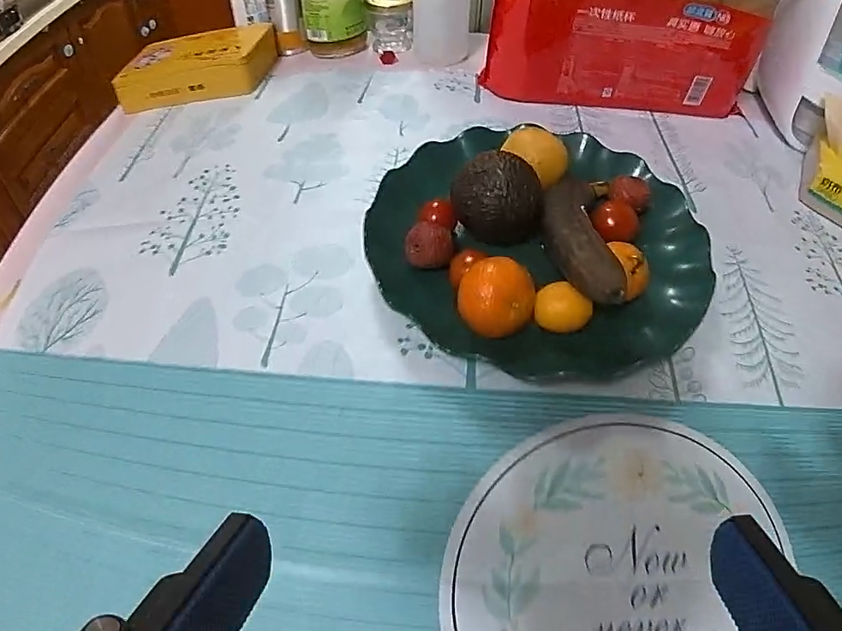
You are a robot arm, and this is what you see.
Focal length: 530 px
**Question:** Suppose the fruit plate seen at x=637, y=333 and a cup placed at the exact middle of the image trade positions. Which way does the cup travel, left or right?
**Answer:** Right

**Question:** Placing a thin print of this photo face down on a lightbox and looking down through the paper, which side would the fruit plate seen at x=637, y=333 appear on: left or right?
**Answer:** Left

